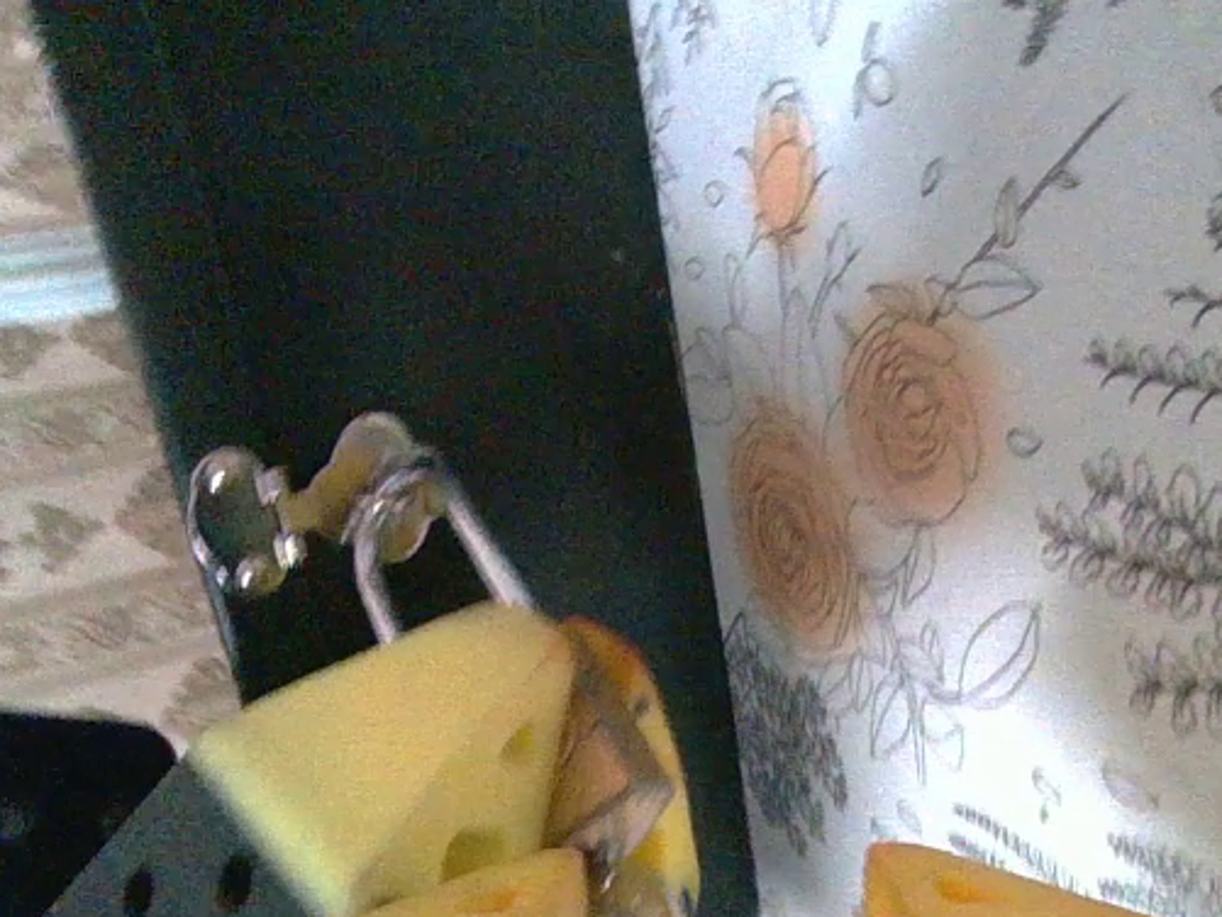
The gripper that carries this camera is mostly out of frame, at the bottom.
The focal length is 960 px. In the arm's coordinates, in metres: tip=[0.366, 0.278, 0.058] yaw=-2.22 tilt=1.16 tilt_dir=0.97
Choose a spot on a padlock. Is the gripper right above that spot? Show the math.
Padlock: pixel (618, 676)
Going straight down, the gripper lands at: (1054, 774)
Error right in the image ≈ -0.032 m
Error up in the image ≈ 0.004 m
Image right, in the arm's axes = (cos(yaw), sin(yaw)) = (cos(-2.22), sin(-2.22)) = (-0.605, -0.797)
Image up, in the arm's axes = (-sin(yaw), cos(yaw)) = (0.797, -0.605)
Move = error right * image right + error up * image up = -0.032 * (-0.605, -0.797) + 0.004 * (0.797, -0.605) = (0.023, 0.023) m
Target = tip + move = (0.366, 0.278) + (0.023, 0.023) = (0.389, 0.301) m
Length of the move = sqrt(0.023^2 + 0.023^2) = 0.033 m
Lined up (within 0.02 m)? 0.033 >= 0.02, so no
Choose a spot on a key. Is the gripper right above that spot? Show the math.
Key: pixel (615, 803)
Going straight down, the gripper lands at: (1054, 774)
Error right in the image ≈ -0.021 m
Error up in the image ≈ -0.004 m
Image right, in the arm's axes = (cos(yaw), sin(yaw)) = (cos(-2.22), sin(-2.22)) = (-0.605, -0.797)
Image up, in the arm's axes = (-sin(yaw), cos(yaw)) = (0.797, -0.605)
Move = error right * image right + error up * image up = -0.021 * (-0.605, -0.797) + (-0.004) * (0.797, -0.605) = (0.010, 0.019) m
Target = tip + move = (0.366, 0.278) + (0.010, 0.019) = (0.376, 0.297) m
Length of the move = sqrt(0.010^2 + 0.019^2) = 0.021 m
Lined up (within 0.02 m)? 0.021 >= 0.02, so no
